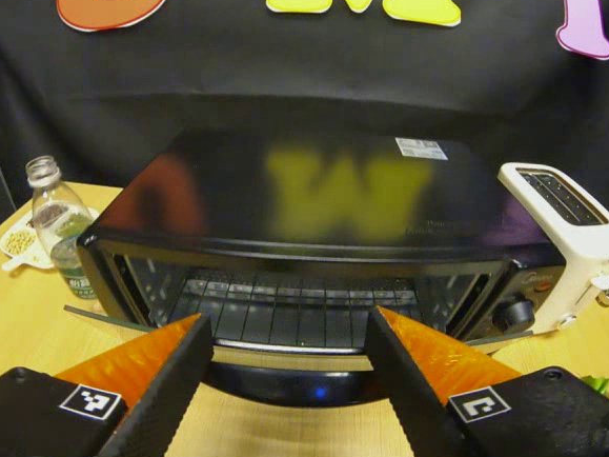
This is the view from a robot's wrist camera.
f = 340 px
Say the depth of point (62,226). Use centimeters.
23.4

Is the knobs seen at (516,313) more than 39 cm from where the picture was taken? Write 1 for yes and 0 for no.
0

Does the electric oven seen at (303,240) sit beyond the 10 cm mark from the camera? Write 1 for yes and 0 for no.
1

